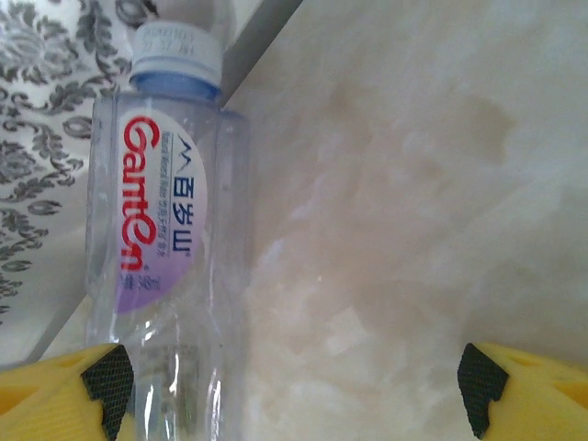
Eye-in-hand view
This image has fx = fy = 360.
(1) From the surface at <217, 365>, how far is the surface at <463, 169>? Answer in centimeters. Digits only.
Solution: 12.9
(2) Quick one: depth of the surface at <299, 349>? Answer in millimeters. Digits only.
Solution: 134
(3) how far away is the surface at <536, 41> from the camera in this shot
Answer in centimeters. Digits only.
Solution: 8.9
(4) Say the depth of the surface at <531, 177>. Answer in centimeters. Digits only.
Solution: 8.9
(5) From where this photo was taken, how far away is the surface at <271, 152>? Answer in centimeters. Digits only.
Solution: 14.4
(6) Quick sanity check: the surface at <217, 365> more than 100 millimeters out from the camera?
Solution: yes
